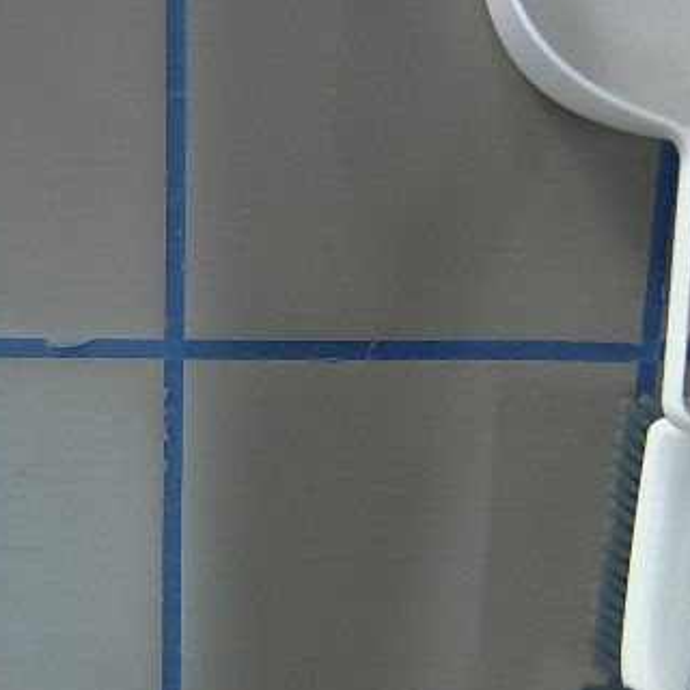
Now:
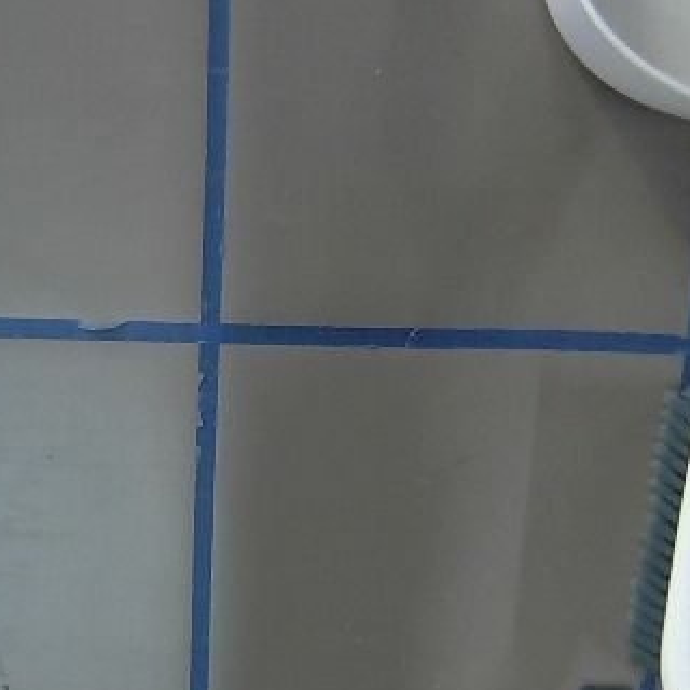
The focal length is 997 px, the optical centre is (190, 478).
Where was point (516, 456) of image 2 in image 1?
[476, 464]
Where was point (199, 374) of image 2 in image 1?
[165, 389]
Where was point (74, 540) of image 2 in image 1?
[45, 554]
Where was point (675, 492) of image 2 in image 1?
[632, 497]
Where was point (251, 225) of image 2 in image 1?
[212, 243]
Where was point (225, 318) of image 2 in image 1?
[189, 333]
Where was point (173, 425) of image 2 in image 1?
[140, 440]
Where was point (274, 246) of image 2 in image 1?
[235, 264]
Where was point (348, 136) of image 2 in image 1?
[304, 156]
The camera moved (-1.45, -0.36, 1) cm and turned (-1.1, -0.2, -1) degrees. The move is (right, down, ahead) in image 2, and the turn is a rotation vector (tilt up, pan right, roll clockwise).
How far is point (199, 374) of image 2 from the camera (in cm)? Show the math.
Match in image 1: (165, 389)
Lens distortion: small
Without the rotation = (165, 389) rotated by (1.1, 0.2, 1) degrees = (170, 369)
Parallax in x = 170 - 199 = -29 px
Pixels from centre = 170 - 190 = -20 px
Depth = (focal length * move right - pixels from centre * move ahead) / parallax = (997 * (-1.45) - (-20) * 1) / (-29) = (-1445.65 - (-20)) / (-29) = -1425.65 / (-29) = 49.2 cm
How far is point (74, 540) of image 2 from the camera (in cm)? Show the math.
Match in image 1: (45, 554)
Lens distortion: small
Without the rotation = (45, 554) rotated by (1.1, 0.2, 1) degrees = (48, 532)
Parallax in x = 48 - 74 = -26 px
Pixels from centre = 48 - 190 = -142 px
Depth = (focal length * move right - pixels from centre * move ahead) / parallax = (997 * (-1.45) - (-142) * 1) / (-26) = (-1445.65 - (-142)) / (-26) = -1303.65 / (-26) = 50.1 cm
